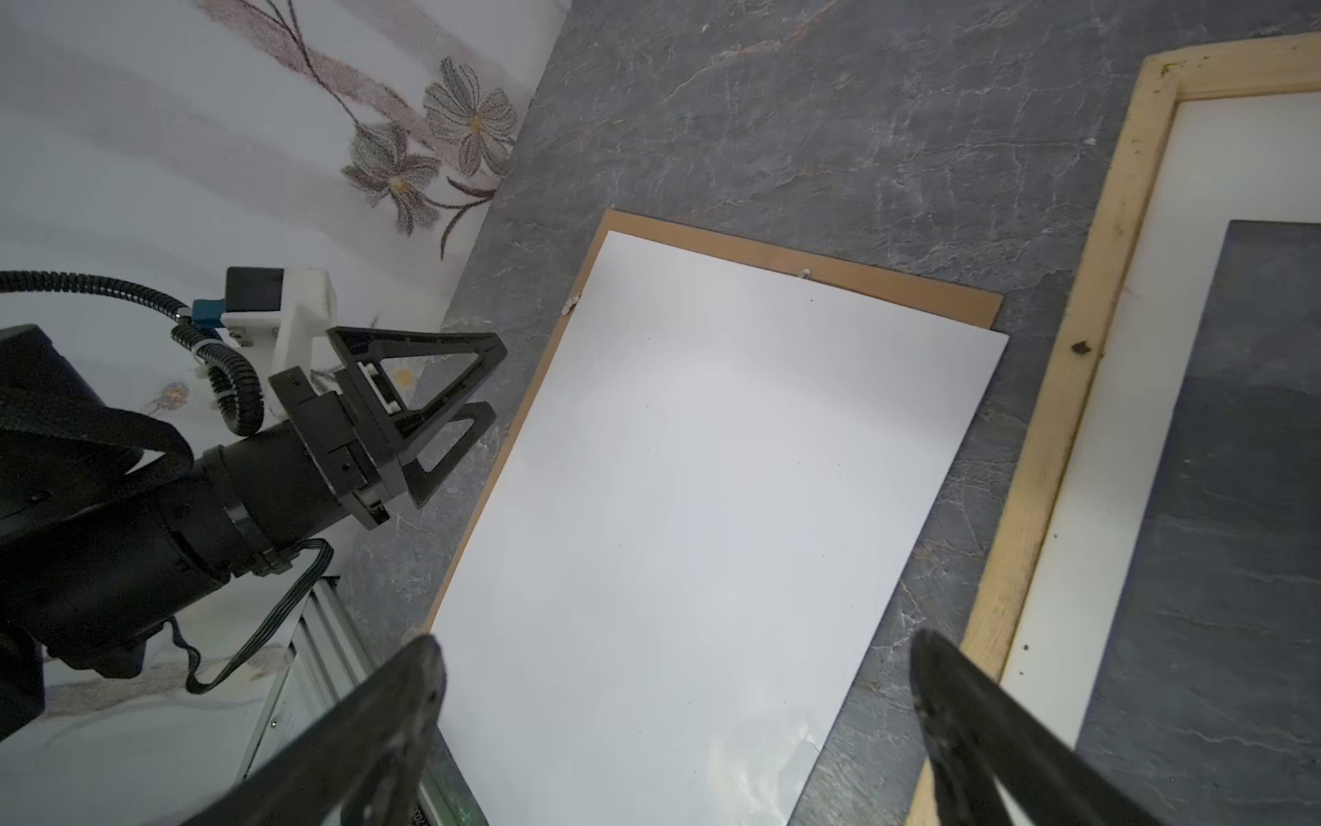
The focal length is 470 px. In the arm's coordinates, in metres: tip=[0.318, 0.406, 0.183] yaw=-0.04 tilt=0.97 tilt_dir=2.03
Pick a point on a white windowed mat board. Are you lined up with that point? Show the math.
White windowed mat board: at (713, 494)
Spot straight below the gripper: (873, 610)
Gap right in the picture ≈ -0.083 m
Gap up in the picture ≈ 0.060 m
Picture right, in the arm's axes = (cos(yaw), sin(yaw)) = (cos(-0.04), sin(-0.04)) = (0.999, -0.040)
Picture up, in the arm's axes = (-sin(yaw), cos(yaw)) = (0.040, 0.999)
Move = gap right × picture right + gap up × picture up = -0.083 × (0.999, -0.040) + 0.060 × (0.040, 0.999) = (-0.081, 0.063) m
Target = tip + move = (0.318, 0.406) + (-0.081, 0.063) = (0.237, 0.469) m
Length of the move = √((-0.081)² + 0.063²) = 0.103 m
Lined up (within 0.02 m)? 0.103 ≥ 0.02, so no
